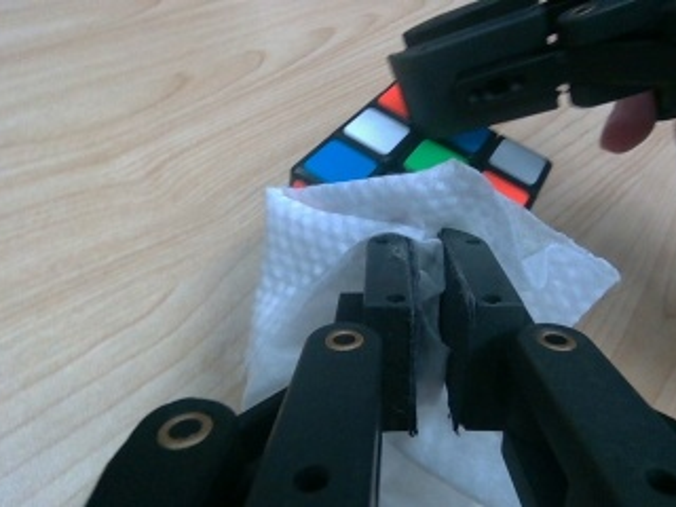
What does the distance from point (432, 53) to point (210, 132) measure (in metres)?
0.118

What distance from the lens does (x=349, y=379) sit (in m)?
0.060

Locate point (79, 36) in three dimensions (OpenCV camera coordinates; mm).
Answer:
(-119, -100, 222)

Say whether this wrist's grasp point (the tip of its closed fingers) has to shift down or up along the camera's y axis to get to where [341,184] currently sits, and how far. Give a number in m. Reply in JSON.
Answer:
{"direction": "up", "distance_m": 0.023}

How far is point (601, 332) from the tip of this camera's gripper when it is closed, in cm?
9.9

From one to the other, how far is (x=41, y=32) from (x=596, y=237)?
0.268 m

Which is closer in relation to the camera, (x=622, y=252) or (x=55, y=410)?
(x=55, y=410)

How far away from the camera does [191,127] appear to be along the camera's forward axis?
0.651 feet

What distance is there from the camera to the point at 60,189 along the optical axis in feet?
0.560

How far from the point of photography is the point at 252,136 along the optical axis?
20.0 cm

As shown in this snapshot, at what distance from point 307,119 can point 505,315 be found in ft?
0.544

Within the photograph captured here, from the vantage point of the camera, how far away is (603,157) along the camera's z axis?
9.08 inches

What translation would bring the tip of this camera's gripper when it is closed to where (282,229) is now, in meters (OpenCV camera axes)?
(-0.032, -0.013, -0.010)

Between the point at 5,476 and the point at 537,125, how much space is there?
25.4 centimetres

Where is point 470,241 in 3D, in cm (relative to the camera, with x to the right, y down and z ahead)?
(2.6, -0.2, 8.8)

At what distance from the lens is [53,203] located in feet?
0.547

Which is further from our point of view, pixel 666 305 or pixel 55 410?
pixel 666 305

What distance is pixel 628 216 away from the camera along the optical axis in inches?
8.13

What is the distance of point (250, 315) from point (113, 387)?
43mm

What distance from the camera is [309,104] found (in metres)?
0.219

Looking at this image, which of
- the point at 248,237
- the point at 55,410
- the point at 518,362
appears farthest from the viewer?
the point at 248,237

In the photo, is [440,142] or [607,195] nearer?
[440,142]

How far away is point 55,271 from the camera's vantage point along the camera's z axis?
0.152m

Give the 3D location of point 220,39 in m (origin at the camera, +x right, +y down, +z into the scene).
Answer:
(-0.059, -0.109, 0.239)

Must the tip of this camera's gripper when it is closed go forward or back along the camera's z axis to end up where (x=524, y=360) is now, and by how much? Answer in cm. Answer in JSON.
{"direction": "back", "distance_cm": 5.0}

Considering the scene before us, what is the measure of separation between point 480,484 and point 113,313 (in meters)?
0.117

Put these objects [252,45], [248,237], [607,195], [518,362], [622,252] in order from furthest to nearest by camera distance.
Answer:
[252,45] → [607,195] → [622,252] → [248,237] → [518,362]
